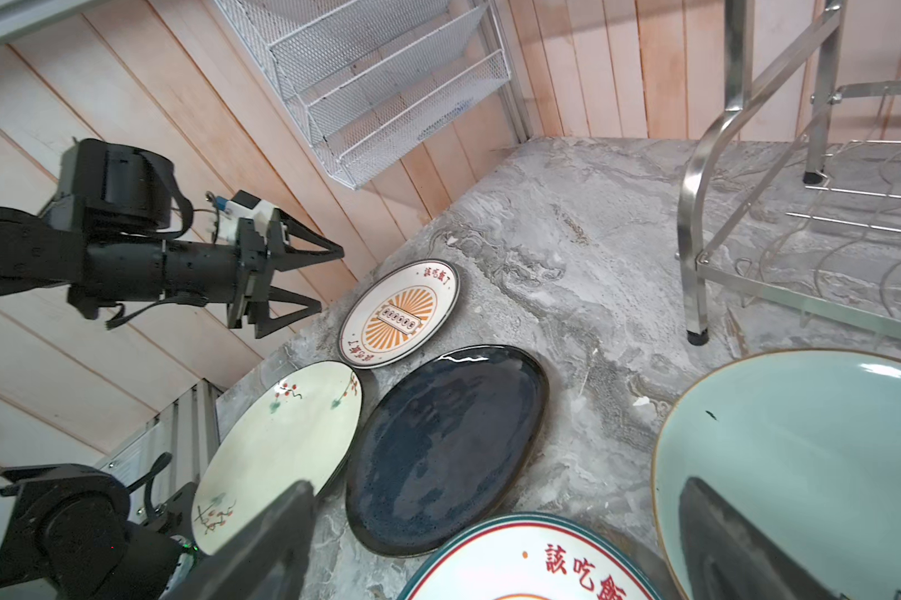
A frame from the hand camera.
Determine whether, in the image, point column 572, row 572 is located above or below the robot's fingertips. Point column 572, row 572 appears below the robot's fingertips in the image.
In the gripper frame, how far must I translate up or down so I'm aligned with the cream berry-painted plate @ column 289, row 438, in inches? For the arm to point straight at the cream berry-painted plate @ column 289, row 438, its up/down shift in the gripper frame is 9.7 inches down.
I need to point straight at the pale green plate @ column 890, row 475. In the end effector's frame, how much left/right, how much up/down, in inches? To center the pale green plate @ column 890, row 475 on the tool axis, the gripper moves 8.5 inches right and 3.6 inches down.
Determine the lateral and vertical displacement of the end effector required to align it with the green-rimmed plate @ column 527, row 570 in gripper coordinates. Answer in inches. The alignment correction needed for the green-rimmed plate @ column 527, row 570 in the gripper's own frame is 0.7 inches right and 6.8 inches down.
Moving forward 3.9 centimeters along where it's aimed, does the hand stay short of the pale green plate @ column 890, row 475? yes
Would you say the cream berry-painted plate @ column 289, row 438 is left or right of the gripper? Relative to the gripper, the cream berry-painted plate @ column 289, row 438 is on the left.
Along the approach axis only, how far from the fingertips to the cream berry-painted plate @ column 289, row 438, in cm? To be level with the cream berry-painted plate @ column 289, row 438, the gripper must still advance 24.8 centimeters.
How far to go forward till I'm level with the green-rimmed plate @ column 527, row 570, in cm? In the gripper's forward direction, the gap from the tips to the green-rimmed plate @ column 527, row 570 measures 7.8 centimeters.
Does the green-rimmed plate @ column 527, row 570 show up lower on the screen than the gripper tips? Yes.
